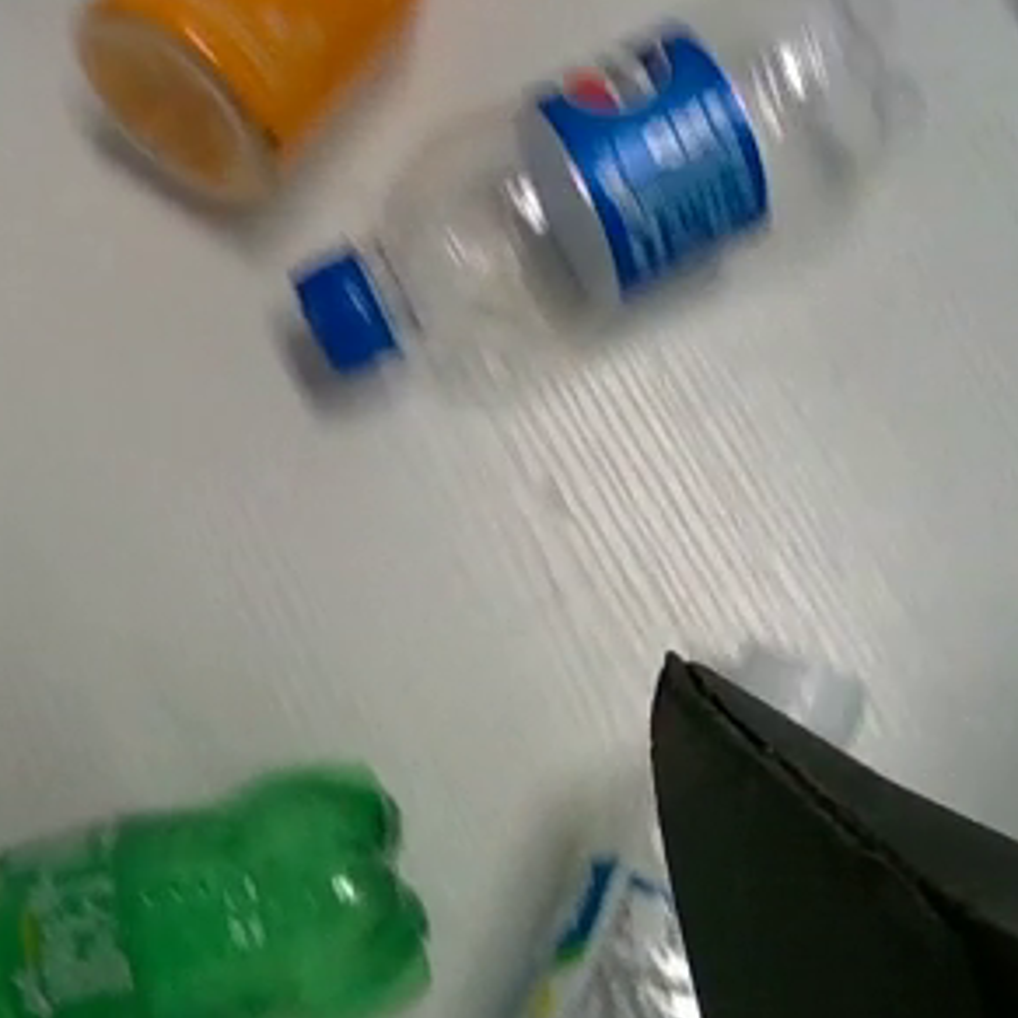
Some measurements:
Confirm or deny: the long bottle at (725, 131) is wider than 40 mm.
yes
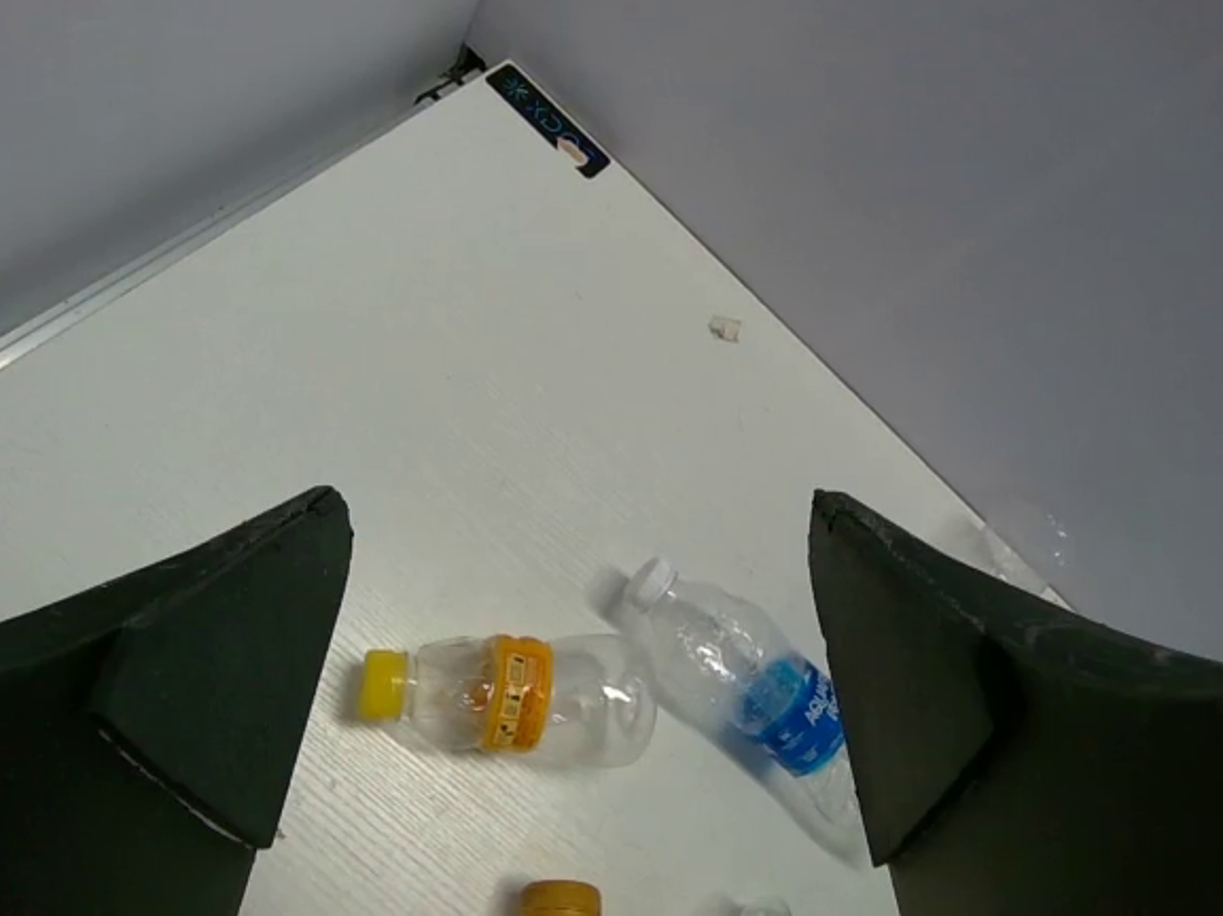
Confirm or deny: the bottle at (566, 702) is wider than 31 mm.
yes
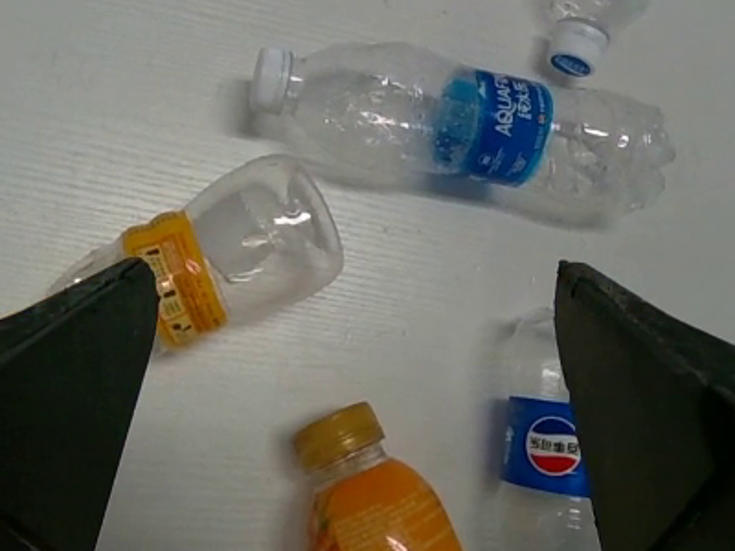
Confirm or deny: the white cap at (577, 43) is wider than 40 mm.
no
